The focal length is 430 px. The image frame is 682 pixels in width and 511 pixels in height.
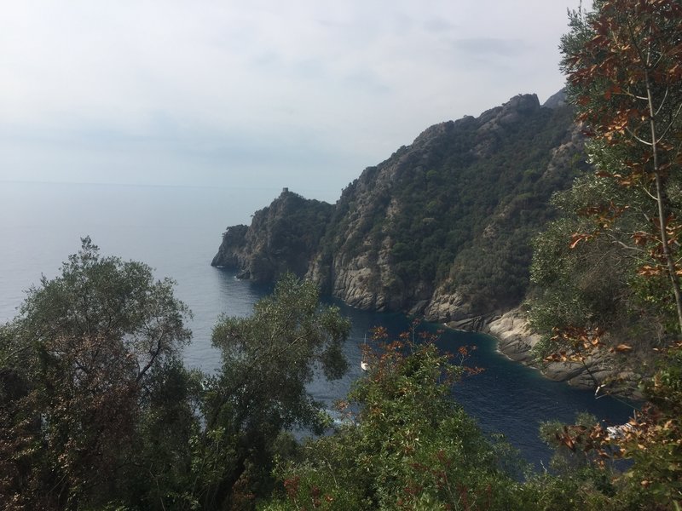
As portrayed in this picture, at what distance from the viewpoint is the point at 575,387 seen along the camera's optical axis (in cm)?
5728

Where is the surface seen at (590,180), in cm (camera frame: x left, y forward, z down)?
(-946, 1614, -283)

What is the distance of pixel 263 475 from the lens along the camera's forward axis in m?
19.4

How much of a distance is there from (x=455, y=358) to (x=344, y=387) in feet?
53.9

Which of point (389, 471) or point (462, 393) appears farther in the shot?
point (462, 393)

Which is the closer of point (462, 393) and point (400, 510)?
point (400, 510)

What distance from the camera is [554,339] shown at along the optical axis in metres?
4.76

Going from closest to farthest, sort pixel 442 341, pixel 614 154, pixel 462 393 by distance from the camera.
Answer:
pixel 614 154 < pixel 462 393 < pixel 442 341

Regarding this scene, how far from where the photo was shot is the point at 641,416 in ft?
15.7

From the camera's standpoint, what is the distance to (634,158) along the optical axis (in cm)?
1171

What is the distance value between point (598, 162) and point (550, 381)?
55.3m

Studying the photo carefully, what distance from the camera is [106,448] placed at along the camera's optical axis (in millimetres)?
12750

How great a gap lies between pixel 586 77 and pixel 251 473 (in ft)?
59.2

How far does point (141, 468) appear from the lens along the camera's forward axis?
1662 cm

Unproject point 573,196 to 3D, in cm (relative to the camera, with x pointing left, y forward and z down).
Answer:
(-905, 1656, -231)

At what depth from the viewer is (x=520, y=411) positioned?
2053 inches

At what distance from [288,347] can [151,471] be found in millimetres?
8638

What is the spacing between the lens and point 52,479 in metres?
12.1

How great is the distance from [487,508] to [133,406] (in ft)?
40.6

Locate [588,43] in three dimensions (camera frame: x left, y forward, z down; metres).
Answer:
(-2.86, 4.92, -2.45)

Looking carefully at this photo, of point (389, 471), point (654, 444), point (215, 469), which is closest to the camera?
point (654, 444)

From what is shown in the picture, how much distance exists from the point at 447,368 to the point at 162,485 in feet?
36.4

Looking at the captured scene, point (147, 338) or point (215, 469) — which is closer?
point (215, 469)
